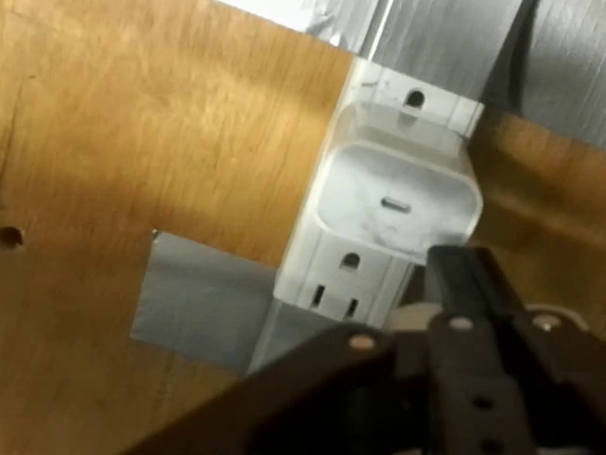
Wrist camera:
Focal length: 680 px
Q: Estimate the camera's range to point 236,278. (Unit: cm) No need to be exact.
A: 27cm
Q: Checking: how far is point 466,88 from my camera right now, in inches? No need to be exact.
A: 8in
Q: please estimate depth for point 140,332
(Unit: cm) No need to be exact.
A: 28cm
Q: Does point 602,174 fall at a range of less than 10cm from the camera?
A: No
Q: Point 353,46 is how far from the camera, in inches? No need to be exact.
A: 9in
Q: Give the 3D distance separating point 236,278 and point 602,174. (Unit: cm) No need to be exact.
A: 14cm
